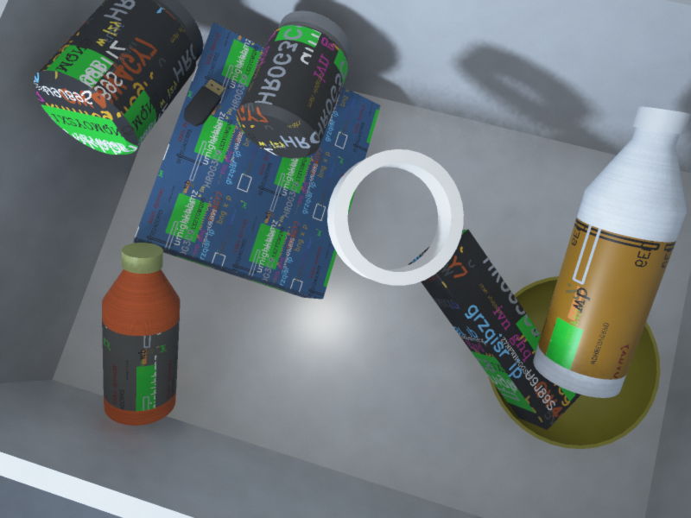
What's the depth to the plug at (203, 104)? Roughly 43 cm from the viewpoint.
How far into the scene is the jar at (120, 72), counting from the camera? Around 37 cm.
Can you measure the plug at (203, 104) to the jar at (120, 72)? 8 cm
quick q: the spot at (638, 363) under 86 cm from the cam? yes
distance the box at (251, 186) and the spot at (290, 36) Straight line: 12 cm.
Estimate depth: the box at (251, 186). Estimated at 45 cm.
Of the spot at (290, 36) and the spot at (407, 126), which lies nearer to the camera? Looks like the spot at (290, 36).
